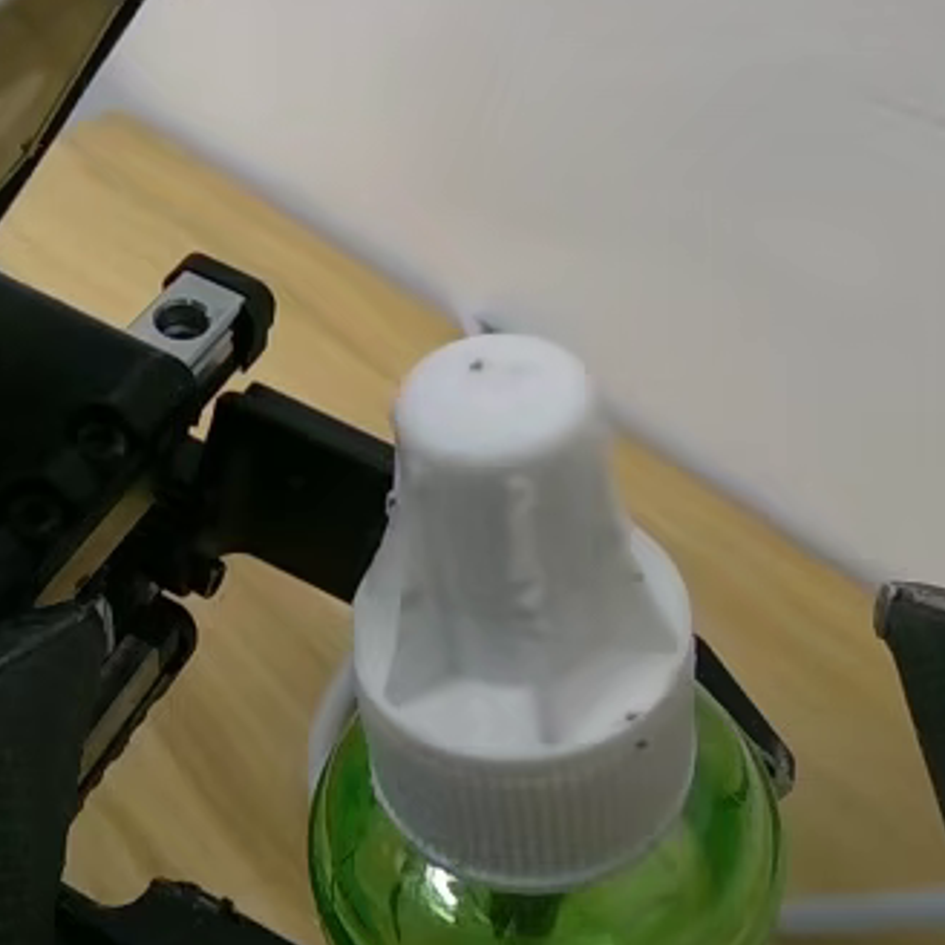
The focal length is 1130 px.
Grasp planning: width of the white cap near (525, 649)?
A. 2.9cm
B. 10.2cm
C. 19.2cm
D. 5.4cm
A.

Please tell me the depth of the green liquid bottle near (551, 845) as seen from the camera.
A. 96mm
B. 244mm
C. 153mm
A.

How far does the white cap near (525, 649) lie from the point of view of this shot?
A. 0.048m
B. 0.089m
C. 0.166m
B.

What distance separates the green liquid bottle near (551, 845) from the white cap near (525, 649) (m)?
0.019m

